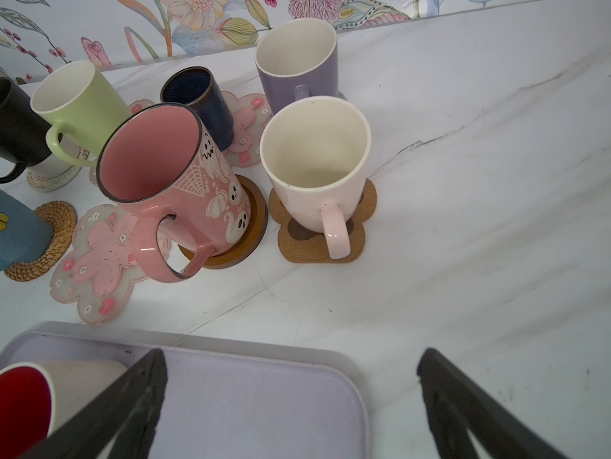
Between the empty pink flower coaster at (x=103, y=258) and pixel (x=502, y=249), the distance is 42.9 cm.
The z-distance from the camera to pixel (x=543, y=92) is 30.1 cm.
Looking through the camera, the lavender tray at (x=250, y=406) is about 22.1 cm away.
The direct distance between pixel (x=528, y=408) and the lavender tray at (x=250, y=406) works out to 20.9 cm.
